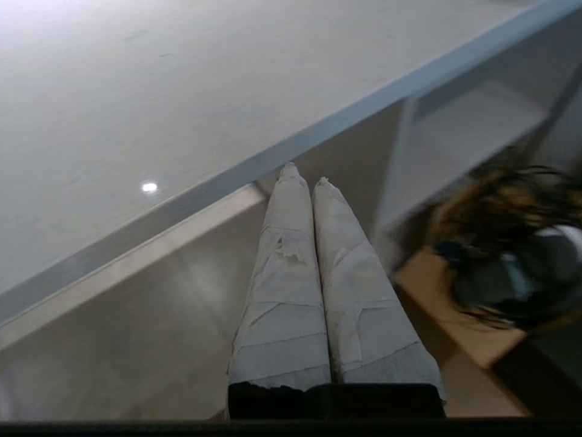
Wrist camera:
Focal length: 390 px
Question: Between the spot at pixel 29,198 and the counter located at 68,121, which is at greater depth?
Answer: the counter located at 68,121

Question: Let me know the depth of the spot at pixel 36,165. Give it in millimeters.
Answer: about 411 mm

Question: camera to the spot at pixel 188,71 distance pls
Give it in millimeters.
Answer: about 492 mm

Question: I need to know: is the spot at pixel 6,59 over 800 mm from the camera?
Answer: nope

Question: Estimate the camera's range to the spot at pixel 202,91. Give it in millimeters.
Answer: about 472 mm

